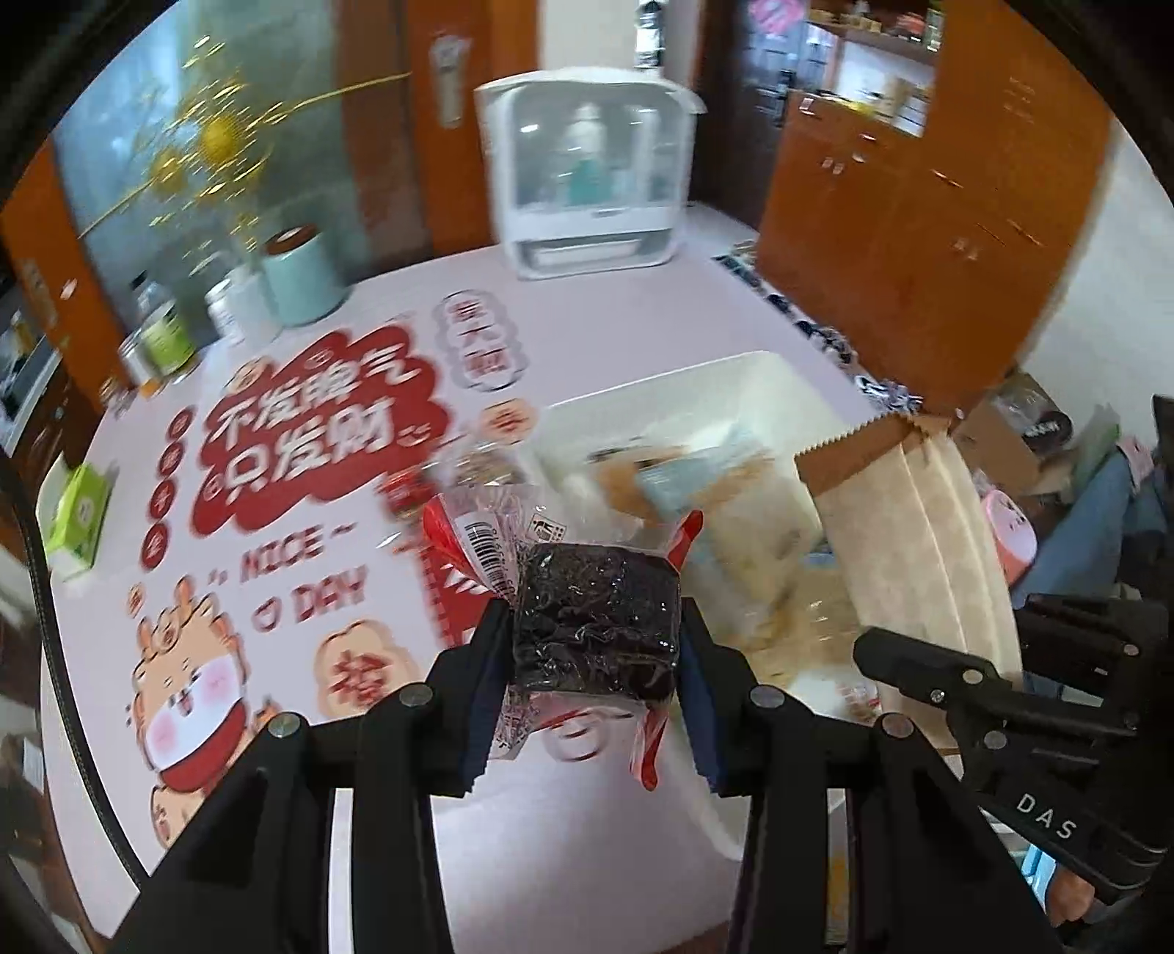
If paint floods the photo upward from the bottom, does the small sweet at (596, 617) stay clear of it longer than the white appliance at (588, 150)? no
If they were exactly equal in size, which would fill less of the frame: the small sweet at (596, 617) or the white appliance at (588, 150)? the white appliance
